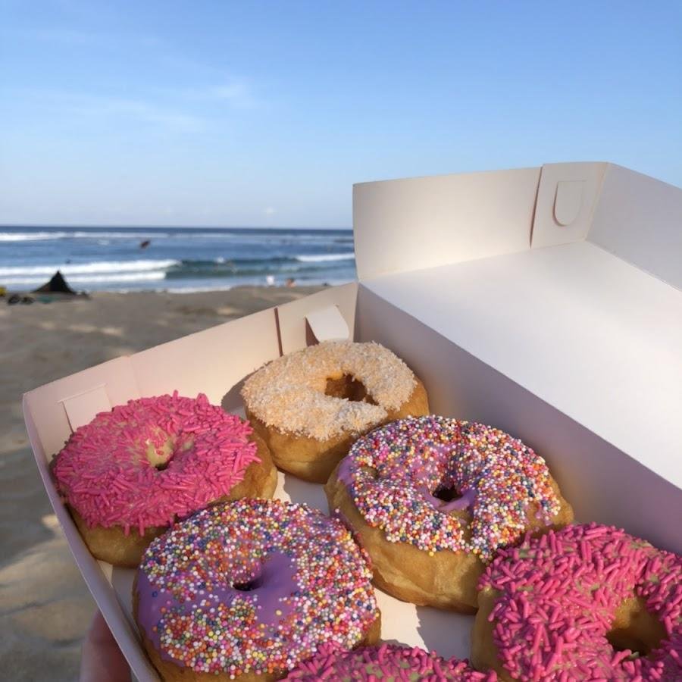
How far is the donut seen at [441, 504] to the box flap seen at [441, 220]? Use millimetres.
160 mm
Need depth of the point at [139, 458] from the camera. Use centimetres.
33.1 cm
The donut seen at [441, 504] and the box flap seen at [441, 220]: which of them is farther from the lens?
the box flap
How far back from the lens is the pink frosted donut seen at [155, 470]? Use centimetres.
32.9 cm
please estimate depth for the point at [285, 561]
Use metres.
0.289 m
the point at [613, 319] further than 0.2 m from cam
yes
